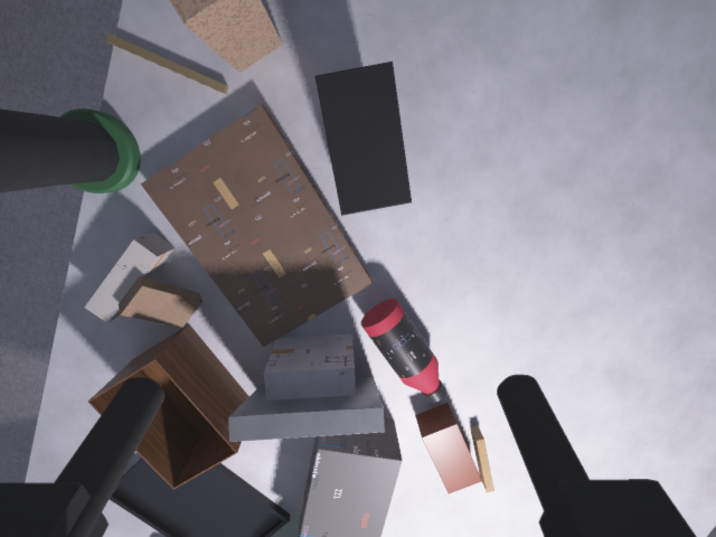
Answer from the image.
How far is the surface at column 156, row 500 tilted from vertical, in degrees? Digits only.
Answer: 90
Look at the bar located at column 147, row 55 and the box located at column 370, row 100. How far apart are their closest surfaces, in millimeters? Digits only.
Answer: 111
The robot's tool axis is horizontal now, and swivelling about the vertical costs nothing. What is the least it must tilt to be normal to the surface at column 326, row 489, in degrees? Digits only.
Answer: 90
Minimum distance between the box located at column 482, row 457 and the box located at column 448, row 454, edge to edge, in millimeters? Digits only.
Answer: 6
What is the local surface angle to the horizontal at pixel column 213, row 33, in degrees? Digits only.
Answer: 90
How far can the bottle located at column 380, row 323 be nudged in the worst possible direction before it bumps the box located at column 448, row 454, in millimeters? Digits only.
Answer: 37
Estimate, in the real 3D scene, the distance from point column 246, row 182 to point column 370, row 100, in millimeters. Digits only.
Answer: 220
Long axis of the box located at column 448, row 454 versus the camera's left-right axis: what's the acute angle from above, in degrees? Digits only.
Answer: 66
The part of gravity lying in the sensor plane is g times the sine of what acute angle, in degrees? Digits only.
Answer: 16
